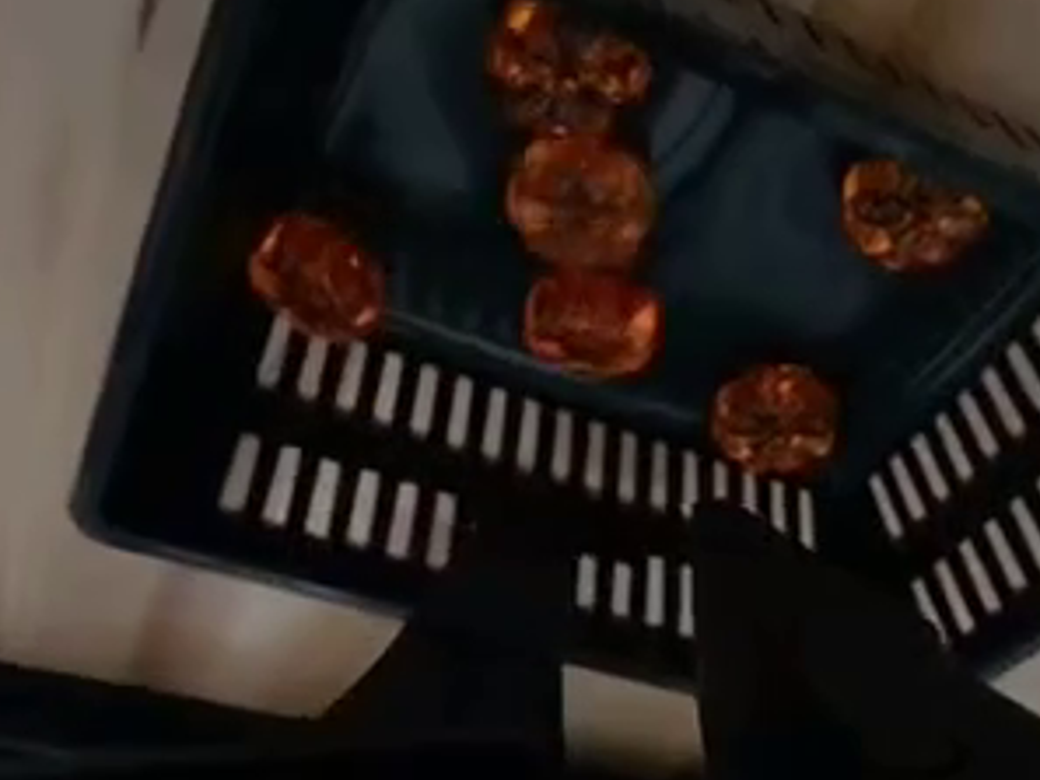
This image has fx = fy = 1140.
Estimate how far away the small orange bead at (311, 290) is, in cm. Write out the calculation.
True size ≈ 1.6 cm
Opposite edges: (291, 316), (349, 242)
Apparent size = √((349 − 291)² + (316 − 242)²) = 94 px
Depth = focal length × true size / apparent size = 1140 × 1.6 / 94 = 19.4 cm
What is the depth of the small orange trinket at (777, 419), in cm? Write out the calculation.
True size ≈ 2.4 cm
Opposite edges: (712, 419), (835, 419)
Apparent size = 835 − 712 = 123 px
Depth = focal length × true size / apparent size = 1140 × 2.4 / 123 = 22.2 cm
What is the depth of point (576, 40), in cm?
16.6
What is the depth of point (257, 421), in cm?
18.5
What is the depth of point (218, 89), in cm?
11.4
